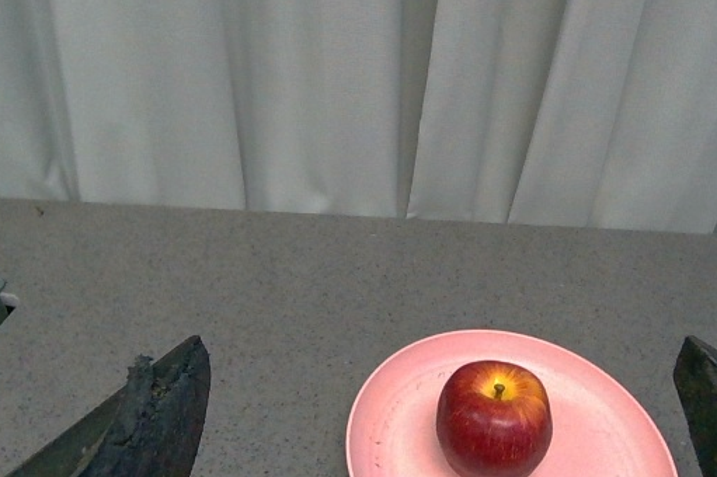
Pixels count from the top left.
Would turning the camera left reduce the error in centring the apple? no
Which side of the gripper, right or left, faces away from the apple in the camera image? left
